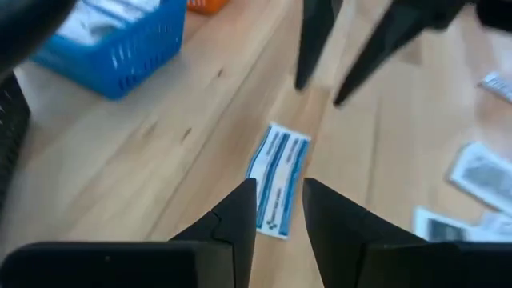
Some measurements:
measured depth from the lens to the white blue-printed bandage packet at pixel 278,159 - 197 mm
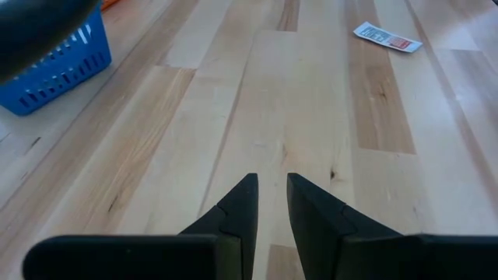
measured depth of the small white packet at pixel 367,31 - 275 mm
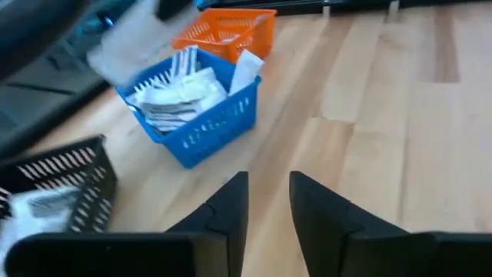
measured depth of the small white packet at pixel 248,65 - 247 mm
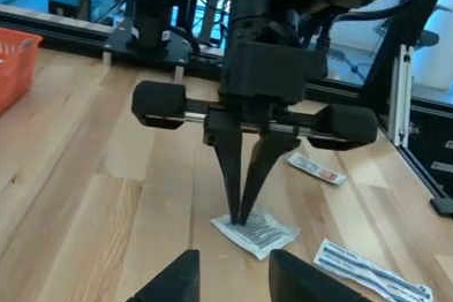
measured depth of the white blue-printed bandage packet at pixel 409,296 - 290 mm
